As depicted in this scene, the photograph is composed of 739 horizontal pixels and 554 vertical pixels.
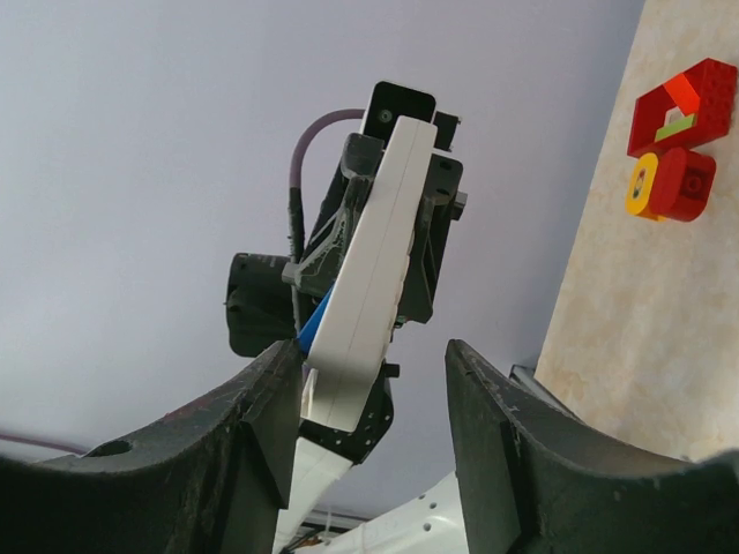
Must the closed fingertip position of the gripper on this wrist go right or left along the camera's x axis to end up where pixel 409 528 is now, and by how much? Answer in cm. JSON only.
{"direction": "right", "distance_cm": 3.4}

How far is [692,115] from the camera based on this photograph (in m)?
0.459

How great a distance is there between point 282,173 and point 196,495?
2.078 feet

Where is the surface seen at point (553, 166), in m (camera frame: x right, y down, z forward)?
(0.260, -0.155, 0.695)

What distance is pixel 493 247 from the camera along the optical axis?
0.709 m

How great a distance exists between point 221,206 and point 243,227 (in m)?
0.040

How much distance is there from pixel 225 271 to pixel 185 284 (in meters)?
0.057

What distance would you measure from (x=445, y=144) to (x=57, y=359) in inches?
24.85

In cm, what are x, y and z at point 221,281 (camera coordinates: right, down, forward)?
(-20.1, 0.6, 68.5)

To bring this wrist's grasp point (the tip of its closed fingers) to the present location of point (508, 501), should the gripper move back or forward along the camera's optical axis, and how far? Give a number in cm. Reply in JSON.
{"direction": "back", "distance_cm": 7.4}

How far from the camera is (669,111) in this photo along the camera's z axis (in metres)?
0.512

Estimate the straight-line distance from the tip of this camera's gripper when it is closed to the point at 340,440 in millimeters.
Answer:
236

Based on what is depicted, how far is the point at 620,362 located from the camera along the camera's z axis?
509mm

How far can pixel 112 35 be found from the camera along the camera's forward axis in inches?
24.60

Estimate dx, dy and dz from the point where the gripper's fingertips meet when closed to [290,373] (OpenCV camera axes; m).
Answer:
(-0.020, 0.002, -0.025)

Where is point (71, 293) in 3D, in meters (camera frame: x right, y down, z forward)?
(-0.398, 0.022, 0.674)

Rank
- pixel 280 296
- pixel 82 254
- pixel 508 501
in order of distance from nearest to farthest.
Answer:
pixel 508 501, pixel 280 296, pixel 82 254

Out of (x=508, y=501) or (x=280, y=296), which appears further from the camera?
(x=280, y=296)

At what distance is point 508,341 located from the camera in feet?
2.413

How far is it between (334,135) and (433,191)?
0.437 meters

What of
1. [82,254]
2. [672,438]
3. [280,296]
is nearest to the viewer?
[280,296]

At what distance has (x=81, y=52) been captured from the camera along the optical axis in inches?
24.63

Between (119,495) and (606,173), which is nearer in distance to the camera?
(119,495)

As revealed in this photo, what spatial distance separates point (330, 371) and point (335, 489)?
2.259 feet

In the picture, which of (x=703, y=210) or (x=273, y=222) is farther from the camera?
(x=273, y=222)

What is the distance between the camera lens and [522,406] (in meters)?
0.092

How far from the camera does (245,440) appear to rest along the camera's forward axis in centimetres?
8.6
